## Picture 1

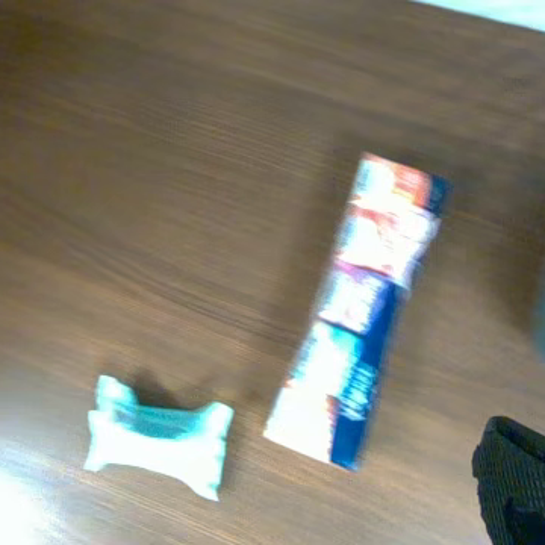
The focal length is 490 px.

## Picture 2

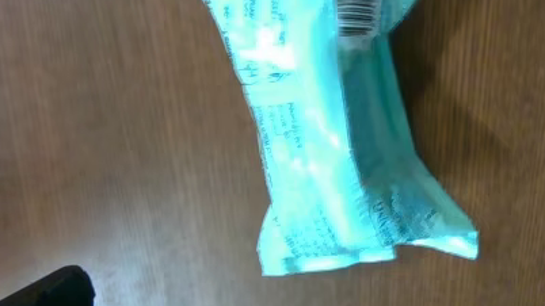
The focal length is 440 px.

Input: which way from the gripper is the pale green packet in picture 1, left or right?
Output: left
